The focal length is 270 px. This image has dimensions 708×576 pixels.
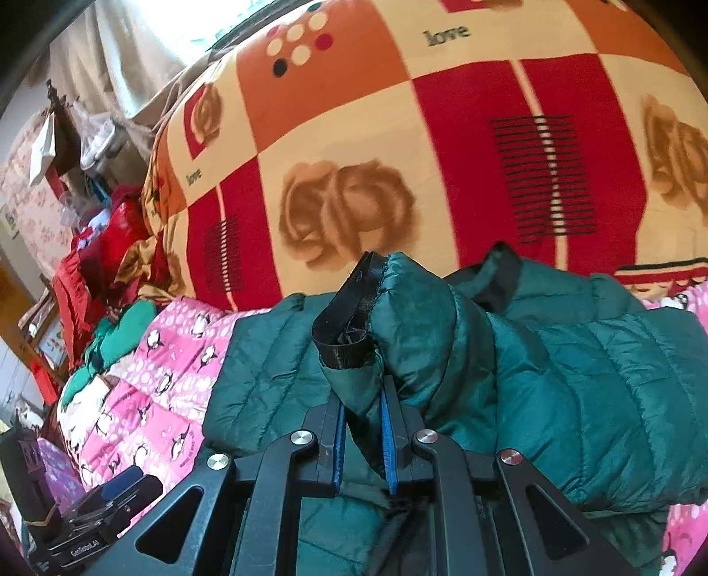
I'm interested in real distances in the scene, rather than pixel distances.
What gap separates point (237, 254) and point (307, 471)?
0.45 m

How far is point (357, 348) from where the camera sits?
9.0 cm

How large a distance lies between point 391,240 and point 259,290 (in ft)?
0.79

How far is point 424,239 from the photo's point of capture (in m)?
0.29

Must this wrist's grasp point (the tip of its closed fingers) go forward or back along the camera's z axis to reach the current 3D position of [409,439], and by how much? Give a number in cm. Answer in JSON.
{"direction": "back", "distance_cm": 5.3}

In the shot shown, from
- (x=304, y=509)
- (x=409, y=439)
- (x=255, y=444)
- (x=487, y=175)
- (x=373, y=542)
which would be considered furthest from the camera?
(x=487, y=175)

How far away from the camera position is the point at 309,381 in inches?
9.03

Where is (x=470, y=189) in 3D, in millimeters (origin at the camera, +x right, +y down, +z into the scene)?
(121, -132, 252)

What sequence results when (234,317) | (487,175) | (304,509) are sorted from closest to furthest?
1. (304,509)
2. (487,175)
3. (234,317)

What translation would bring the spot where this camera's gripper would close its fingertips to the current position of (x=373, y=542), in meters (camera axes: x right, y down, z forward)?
(0.010, 0.119, 0.009)

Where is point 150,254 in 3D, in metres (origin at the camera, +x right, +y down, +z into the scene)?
(-0.524, -0.153, 0.537)

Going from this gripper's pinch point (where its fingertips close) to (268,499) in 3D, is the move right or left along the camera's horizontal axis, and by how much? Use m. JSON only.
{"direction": "left", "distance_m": 0.022}

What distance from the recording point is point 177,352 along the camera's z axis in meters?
0.45

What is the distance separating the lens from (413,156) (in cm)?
26.4

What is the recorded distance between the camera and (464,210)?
10.31 inches

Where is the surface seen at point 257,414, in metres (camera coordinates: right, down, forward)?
(-0.088, 0.089, 0.221)

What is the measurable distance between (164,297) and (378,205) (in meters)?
0.53

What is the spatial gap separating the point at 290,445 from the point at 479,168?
295 millimetres

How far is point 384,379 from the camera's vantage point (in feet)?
0.33

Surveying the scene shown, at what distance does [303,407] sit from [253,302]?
287mm

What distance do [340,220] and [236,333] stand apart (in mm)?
191

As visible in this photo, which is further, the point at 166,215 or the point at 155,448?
the point at 166,215

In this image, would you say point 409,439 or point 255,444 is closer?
point 409,439

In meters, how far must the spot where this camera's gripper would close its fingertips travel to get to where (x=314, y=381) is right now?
0.11

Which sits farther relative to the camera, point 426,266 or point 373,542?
point 426,266

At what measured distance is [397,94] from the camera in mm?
238

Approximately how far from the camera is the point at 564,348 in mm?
167
